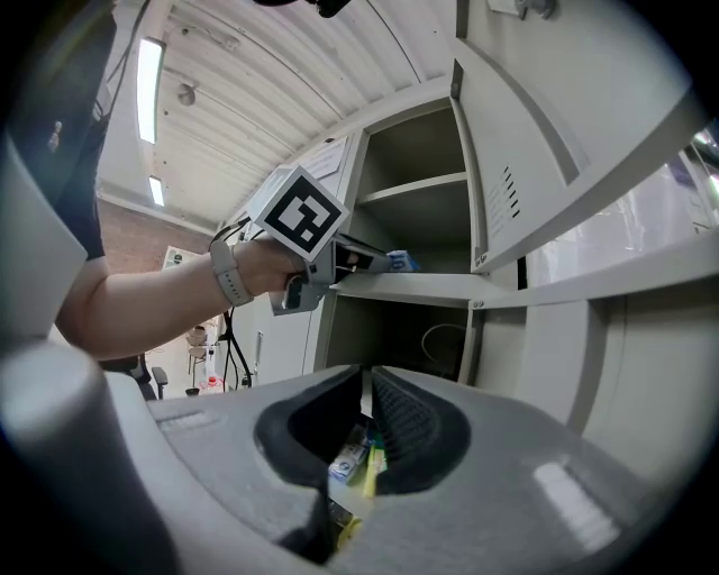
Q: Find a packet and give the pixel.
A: (402, 262)
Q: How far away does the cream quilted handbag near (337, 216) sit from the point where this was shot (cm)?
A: cream quilted handbag not visible
